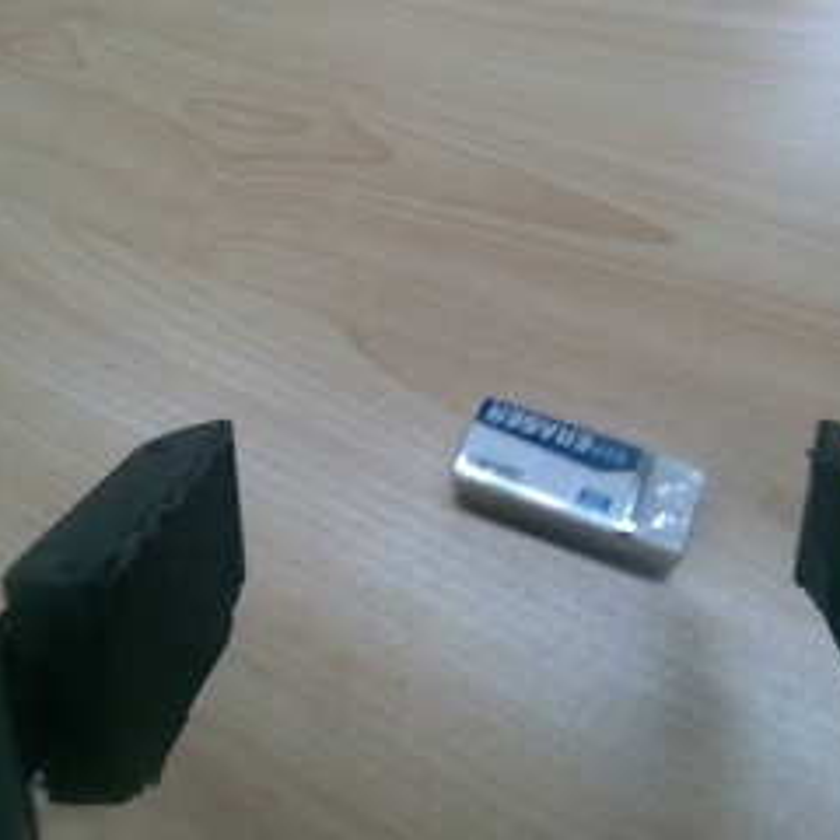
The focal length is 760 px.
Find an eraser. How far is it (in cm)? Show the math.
Position in the image: (579, 481)
Edges: (462, 441), (691, 527)
Apparent size = √((691 − 462)² + (527 − 441)²) = 245 px
Actual size ≈ 4.3 cm
Depth = focal length × actual size ÷ apparent size = 760 × 4.3 ÷ 245 = 13.3 cm
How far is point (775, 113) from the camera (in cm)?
18.8
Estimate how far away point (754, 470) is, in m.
0.147
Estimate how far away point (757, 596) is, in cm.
13.6
